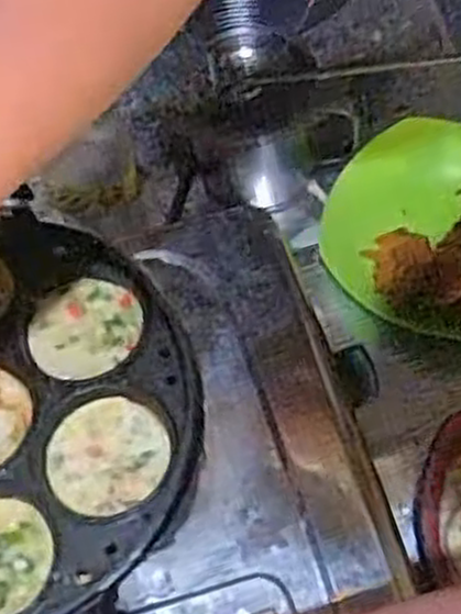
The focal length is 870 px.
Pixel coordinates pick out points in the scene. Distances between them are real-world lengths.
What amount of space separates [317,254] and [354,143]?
115 millimetres

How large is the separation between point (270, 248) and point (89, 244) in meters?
0.132

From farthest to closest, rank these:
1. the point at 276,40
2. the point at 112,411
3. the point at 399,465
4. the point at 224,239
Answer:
the point at 276,40 > the point at 399,465 > the point at 224,239 > the point at 112,411

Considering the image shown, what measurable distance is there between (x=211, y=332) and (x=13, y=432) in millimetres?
150

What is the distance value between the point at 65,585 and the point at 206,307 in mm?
220

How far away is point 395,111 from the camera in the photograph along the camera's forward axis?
34.91 inches

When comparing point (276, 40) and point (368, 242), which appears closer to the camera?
point (368, 242)

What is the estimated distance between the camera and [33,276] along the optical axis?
23.44 inches

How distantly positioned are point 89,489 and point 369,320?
14.14 inches

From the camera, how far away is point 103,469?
536 millimetres

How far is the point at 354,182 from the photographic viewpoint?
820 millimetres

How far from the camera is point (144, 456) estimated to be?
1.769ft

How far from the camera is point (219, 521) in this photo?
1.850 feet

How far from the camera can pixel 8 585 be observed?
1.667ft

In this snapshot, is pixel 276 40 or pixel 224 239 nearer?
pixel 224 239

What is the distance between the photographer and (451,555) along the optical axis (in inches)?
26.38

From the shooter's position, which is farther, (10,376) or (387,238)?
(387,238)

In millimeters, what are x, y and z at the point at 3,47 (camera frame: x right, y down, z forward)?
(-87, -100, 352)

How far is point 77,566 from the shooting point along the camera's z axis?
0.500 meters

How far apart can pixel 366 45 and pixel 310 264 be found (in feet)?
0.942

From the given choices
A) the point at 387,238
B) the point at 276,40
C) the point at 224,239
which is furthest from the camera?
the point at 276,40

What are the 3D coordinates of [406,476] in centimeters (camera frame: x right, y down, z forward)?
(15.2, 14.7, 73.7)

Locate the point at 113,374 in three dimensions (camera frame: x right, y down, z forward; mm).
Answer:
(-72, 42, 555)
